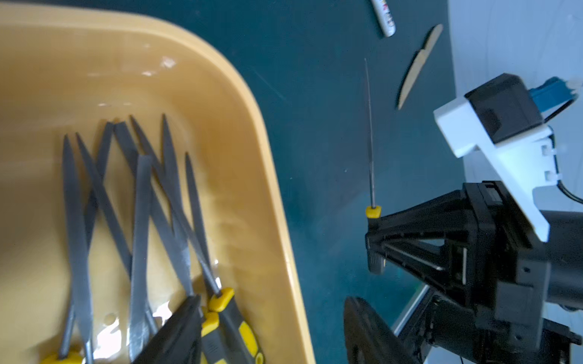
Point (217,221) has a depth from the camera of 165 mm.
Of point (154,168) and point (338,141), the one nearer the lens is point (154,168).
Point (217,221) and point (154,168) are 50 mm apart.
